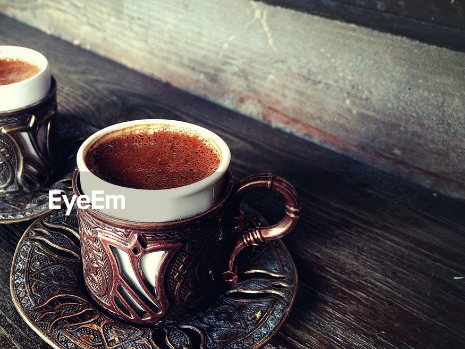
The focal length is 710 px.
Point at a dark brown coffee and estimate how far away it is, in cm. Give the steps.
Location: (154, 158)
Edges: (85, 159), (219, 157)
Size in the image = sqrt((219 - 85)**2 + (159 - 157)**2) = 134 px
Real size ~ 5.7 cm
Distance from the camera = focal length * real size / size in the image = 710 * 5.7 / 134 = 30.2 cm
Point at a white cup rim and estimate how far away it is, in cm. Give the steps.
Location: (160, 192)
Edges: (77, 154), (228, 163)
Size in the image = sqrt((228 - 77)**2 + (163 - 154)**2) = 151 px
Real size ~ 6.0 cm
Distance from the camera = focal length * real size / size in the image = 710 * 6.0 / 151 = 28.2 cm
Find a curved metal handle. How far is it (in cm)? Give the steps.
Location: (260, 231)
Edges: (225, 280), (282, 178)
Size in the image = sqrt((282 - 225)**2 + (280 - 178)**2) = 117 px
Real size ~ 4.7 cm
Distance from the camera = focal length * real size / size in the image = 710 * 4.7 / 117 = 28.5 cm
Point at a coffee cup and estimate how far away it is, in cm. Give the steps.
Location: (164, 217)
Edges: (127, 321), (197, 125)
Size in the image = sqrt((197 - 127)**2 + (321 - 125)**2) = 208 px
Real size ~ 8.3 cm
Distance from the camera = focal length * real size / size in the image = 710 * 8.3 / 208 = 28.3 cm
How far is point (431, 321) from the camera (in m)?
0.299
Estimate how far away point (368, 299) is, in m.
0.310
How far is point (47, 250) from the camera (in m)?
0.320
